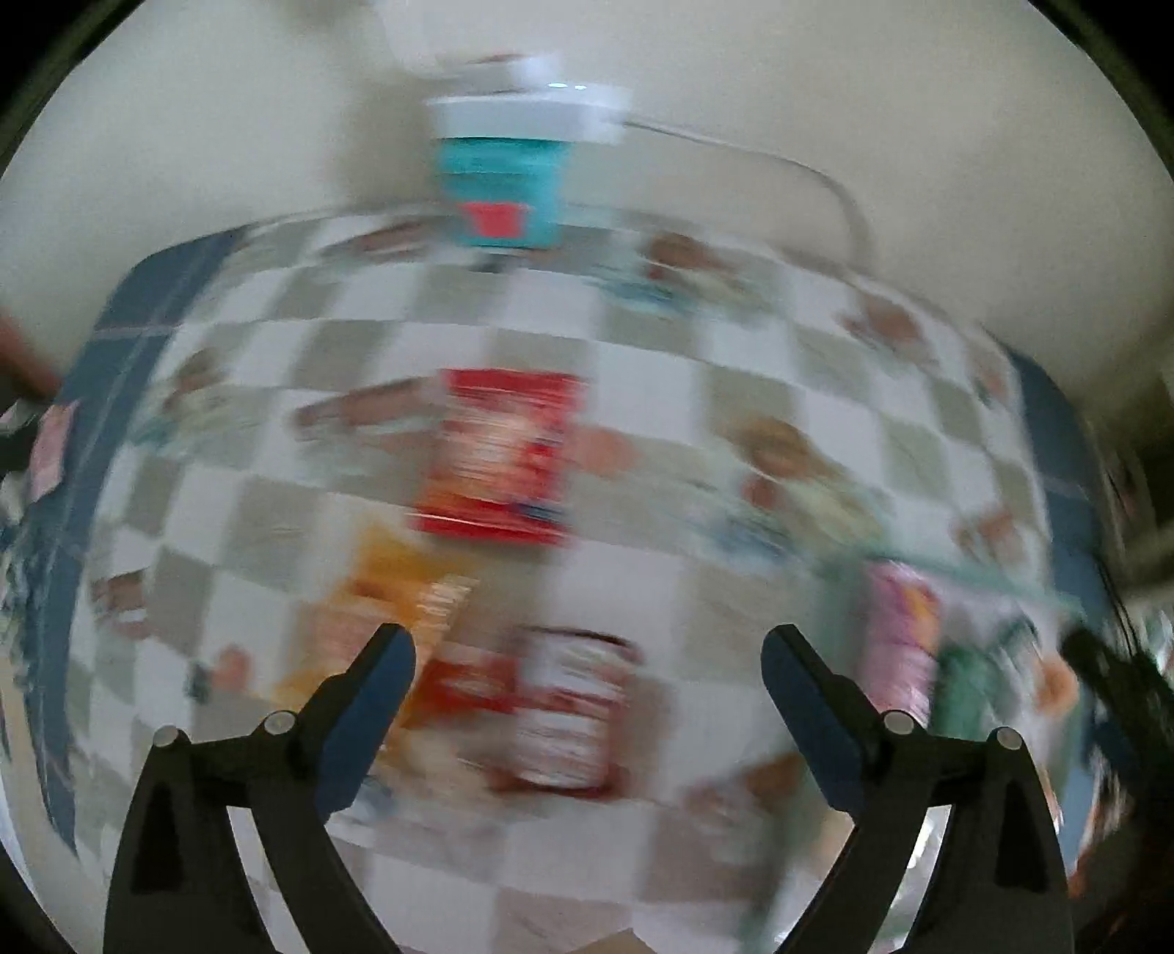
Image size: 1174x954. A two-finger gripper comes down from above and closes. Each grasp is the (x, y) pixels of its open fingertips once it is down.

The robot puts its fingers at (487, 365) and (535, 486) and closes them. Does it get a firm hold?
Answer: No

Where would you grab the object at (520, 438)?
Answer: [[432, 441], [581, 495]]

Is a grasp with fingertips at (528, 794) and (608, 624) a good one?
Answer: Yes

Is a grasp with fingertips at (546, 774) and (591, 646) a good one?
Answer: No

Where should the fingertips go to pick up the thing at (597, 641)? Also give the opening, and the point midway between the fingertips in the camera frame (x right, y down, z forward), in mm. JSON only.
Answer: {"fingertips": [[493, 702], [642, 718]], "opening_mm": 67, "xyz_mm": [-8, 93, 186]}

